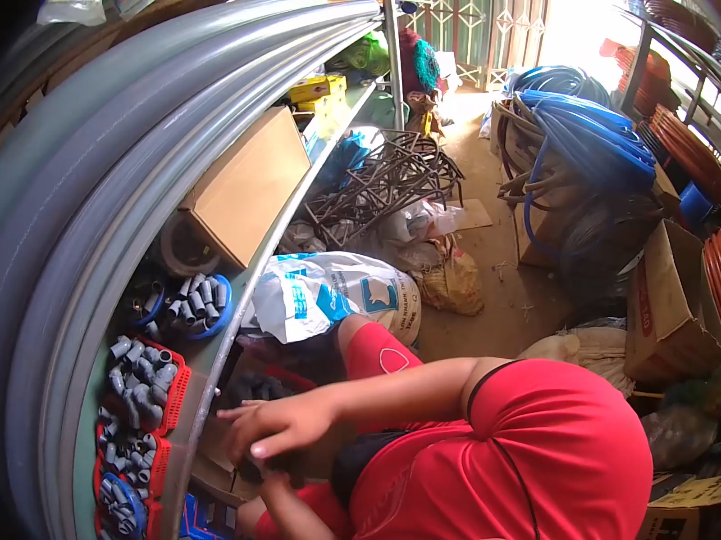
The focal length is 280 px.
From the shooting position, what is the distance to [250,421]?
29.2 centimetres

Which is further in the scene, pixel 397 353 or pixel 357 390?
pixel 397 353

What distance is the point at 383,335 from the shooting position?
0.64 m

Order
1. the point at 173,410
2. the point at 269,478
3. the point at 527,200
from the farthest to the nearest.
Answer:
the point at 527,200 → the point at 173,410 → the point at 269,478

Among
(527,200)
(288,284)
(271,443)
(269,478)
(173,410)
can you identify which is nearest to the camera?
(271,443)

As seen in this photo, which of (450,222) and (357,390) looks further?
(450,222)

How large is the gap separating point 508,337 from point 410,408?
3.582 ft

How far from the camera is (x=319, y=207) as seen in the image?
4.082ft

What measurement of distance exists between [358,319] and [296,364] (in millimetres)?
648

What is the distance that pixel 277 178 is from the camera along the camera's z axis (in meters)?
0.77

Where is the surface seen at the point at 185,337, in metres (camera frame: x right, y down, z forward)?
(-0.427, 0.162, 0.564)

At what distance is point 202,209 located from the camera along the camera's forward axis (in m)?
0.53

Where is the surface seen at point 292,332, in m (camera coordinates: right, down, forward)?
(-0.171, 0.154, 0.668)

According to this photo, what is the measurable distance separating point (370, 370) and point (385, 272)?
1.690 ft

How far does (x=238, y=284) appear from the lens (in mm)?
653

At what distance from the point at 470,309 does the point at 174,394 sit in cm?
119.3

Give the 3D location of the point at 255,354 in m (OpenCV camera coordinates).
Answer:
(-0.415, 0.329, 1.005)

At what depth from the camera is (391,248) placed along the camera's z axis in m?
1.30

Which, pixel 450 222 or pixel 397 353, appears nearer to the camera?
pixel 397 353

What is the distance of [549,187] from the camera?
2.535 feet

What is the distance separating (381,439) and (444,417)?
0.18 meters

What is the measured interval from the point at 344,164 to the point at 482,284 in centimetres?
91.2

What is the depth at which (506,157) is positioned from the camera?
995 millimetres
